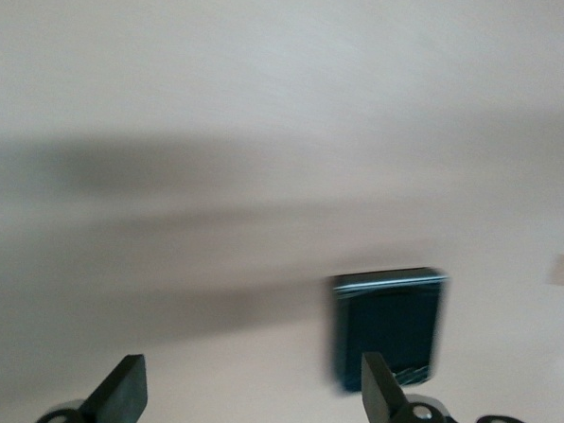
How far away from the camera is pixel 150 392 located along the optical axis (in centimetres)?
22.3

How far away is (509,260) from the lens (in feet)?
0.820

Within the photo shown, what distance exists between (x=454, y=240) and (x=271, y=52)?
162 mm

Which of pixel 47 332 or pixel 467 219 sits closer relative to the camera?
pixel 47 332

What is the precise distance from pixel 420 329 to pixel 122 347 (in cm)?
18.5

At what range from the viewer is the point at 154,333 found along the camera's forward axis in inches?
8.42

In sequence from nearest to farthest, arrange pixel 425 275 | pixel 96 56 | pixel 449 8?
1. pixel 96 56
2. pixel 449 8
3. pixel 425 275

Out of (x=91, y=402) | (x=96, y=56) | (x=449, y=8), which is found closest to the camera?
(x=91, y=402)

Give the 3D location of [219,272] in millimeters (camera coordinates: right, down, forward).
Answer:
(-36, 35, 212)

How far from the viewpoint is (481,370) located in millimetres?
271

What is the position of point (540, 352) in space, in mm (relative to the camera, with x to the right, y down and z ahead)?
(199, 108, 278)

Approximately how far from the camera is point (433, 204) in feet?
0.746

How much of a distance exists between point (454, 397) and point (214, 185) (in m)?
0.240

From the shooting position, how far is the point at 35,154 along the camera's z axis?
17.8 cm

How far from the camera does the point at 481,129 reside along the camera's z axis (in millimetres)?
220

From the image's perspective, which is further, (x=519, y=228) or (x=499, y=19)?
(x=519, y=228)

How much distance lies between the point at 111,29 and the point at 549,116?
9.93 inches

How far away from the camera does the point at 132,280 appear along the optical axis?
8.00 inches

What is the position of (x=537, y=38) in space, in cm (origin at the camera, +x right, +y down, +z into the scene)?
(14.6, -9.9, 21.3)

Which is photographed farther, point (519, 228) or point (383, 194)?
point (519, 228)

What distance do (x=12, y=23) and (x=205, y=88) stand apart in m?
0.087

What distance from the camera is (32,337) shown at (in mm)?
201

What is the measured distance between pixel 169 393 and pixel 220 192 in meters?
0.132
